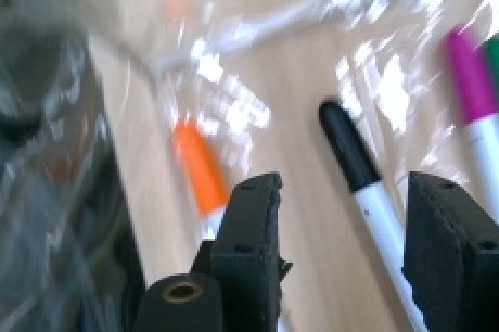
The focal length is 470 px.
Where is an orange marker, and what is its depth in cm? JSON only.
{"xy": [196, 157], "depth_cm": 22.3}
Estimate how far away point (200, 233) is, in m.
0.232
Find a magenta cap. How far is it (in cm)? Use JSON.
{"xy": [478, 96], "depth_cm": 22.0}
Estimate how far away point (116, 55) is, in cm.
24.1
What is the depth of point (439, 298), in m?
0.083
